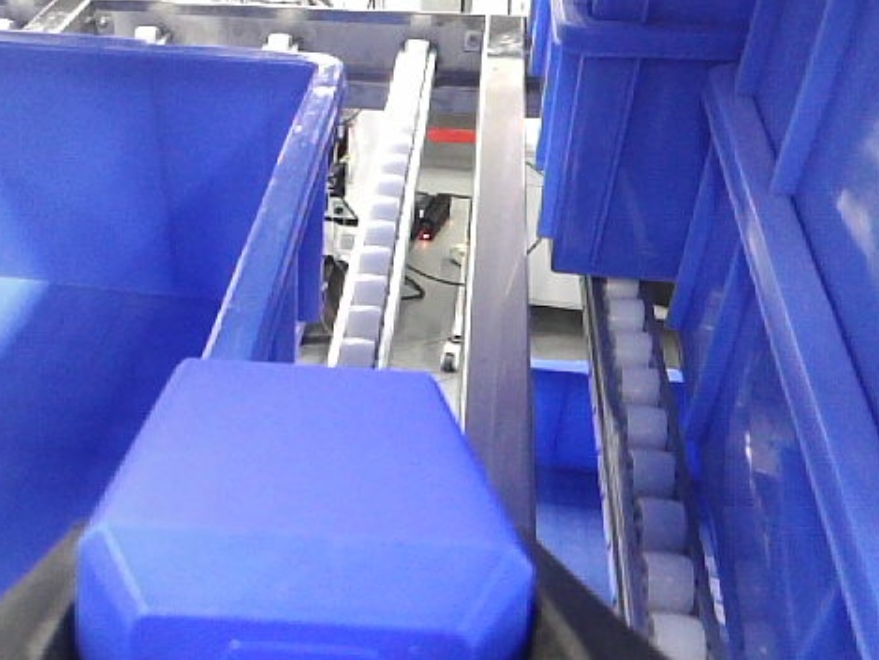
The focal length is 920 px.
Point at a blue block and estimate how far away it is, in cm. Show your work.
Position in the image: (306, 572)
Edges: (79, 600), (529, 600)
Size in the image = 529 - 79 = 450 px
Physical size ≈ 4.3 cm
Depth = focal length · physical size / size in the image = 920 · 4.3 / 450 = 8.8 cm
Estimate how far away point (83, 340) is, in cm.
58.0
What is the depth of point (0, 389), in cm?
54.6
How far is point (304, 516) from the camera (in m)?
0.095
